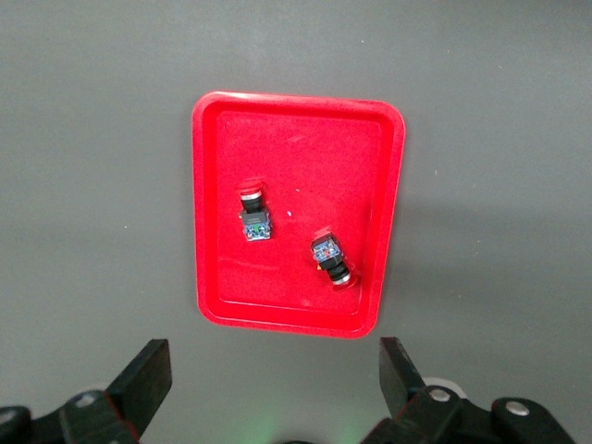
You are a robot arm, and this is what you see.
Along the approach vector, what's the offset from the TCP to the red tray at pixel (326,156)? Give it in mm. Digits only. 322
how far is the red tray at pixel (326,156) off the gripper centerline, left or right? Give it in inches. right by 2
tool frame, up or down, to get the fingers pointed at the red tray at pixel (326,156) up
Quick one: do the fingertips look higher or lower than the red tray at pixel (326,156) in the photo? lower
